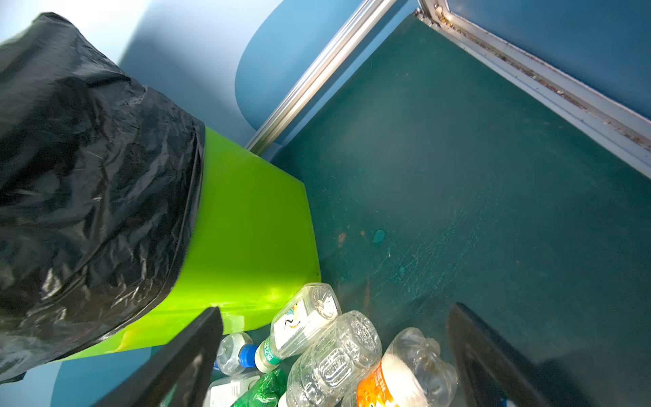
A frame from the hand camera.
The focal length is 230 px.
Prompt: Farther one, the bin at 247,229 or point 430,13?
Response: point 430,13

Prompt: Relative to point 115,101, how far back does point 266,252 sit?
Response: 7.5cm

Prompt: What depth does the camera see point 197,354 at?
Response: 8.0cm

